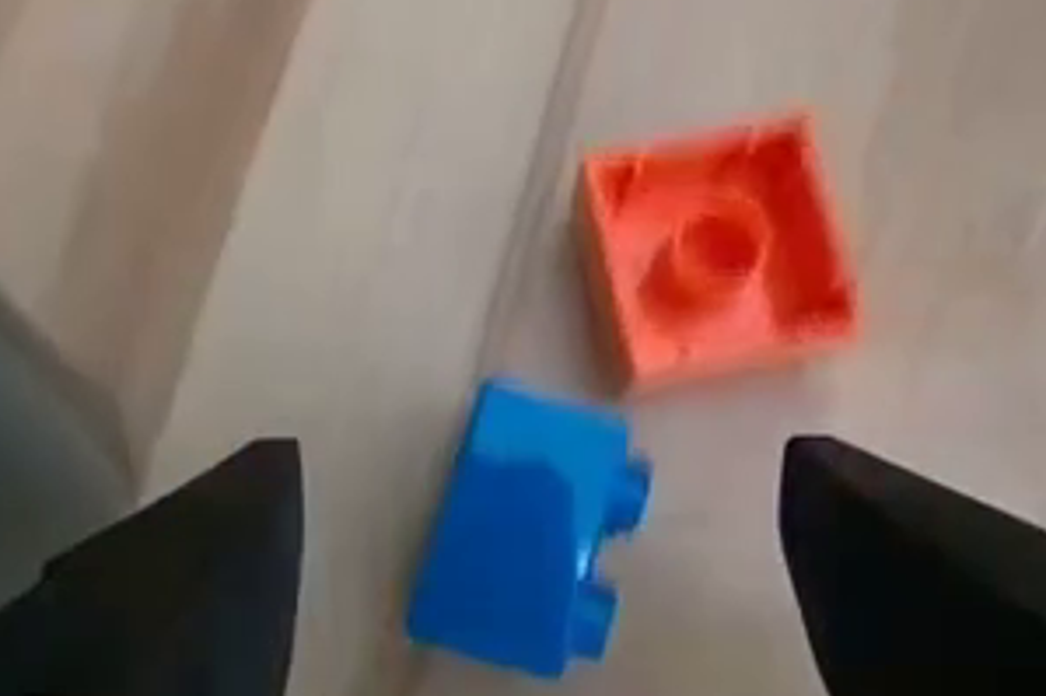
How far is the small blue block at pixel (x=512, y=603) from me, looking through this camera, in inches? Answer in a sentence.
The small blue block at pixel (x=512, y=603) sits 5.8 inches from the camera.
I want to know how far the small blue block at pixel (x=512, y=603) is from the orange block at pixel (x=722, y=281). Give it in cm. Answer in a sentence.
The segment joining the small blue block at pixel (x=512, y=603) and the orange block at pixel (x=722, y=281) has a length of 5.2 centimetres.
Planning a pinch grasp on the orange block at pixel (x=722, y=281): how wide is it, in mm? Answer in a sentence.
The orange block at pixel (x=722, y=281) is roughly 35 millimetres across.
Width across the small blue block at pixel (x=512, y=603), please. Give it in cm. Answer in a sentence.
The width of the small blue block at pixel (x=512, y=603) is 2.1 centimetres.
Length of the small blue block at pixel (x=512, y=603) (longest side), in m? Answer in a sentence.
The longest measurement of the small blue block at pixel (x=512, y=603) is around 0.035 metres.
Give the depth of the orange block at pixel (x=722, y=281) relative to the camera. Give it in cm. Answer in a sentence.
The orange block at pixel (x=722, y=281) sits 15.5 centimetres from the camera.
